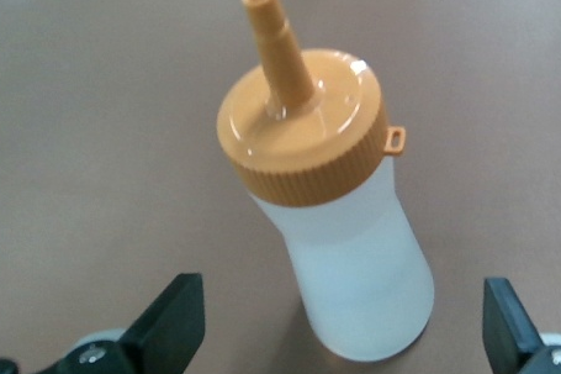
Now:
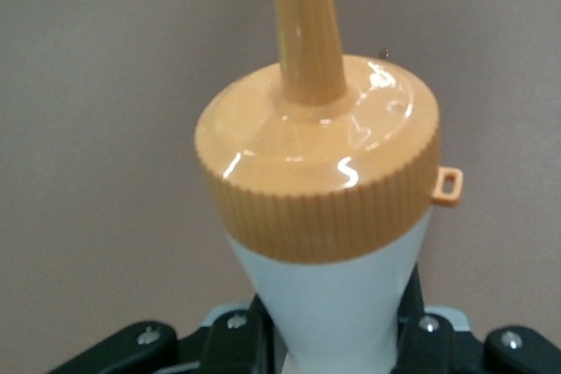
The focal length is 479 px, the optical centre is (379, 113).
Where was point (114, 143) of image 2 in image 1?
[201, 60]
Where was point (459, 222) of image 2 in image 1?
[529, 86]
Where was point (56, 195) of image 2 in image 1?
[144, 97]
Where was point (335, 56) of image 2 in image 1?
moved
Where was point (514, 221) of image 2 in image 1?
out of view
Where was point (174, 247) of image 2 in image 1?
hidden
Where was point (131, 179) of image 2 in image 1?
[217, 82]
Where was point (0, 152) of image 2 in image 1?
[91, 74]
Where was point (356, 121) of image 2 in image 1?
moved
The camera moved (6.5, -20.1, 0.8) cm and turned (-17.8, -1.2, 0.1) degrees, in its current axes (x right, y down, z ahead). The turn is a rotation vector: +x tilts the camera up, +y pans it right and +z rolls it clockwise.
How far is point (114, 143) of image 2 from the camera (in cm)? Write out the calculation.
Match in image 1: (201, 60)
Lens distortion: small
Without the rotation = (201, 60) rotated by (17.8, 1.2, -0.1) degrees = (197, -100)
Disparity in y = -100 - 143 = -243 px
Pixels from centre = -100 - 113 = -213 px
Depth = (focal length * move down - pixels from centre * move ahead) / disparity = (479 * (-20.1) - (-213) * 0.8) / (-243) = (-9627.9 - (-170.4)) / (-243) = -9457.5 / (-243) = 38.9 cm
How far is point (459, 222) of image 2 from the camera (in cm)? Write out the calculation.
Match in image 1: (529, 86)
Lens distortion: small
Without the rotation = (529, 86) rotated by (17.8, 1.2, -0.1) degrees = (551, -72)
Disparity in y = -72 - 222 = -294 px
Pixels from centre = -72 - 113 = -185 px
Depth = (focal length * move down - pixels from centre * move ahead) / disparity = (479 * (-20.1) - (-185) * 0.8) / (-294) = (-9627.9 - (-148)) / (-294) = -9479.9 / (-294) = 32.2 cm
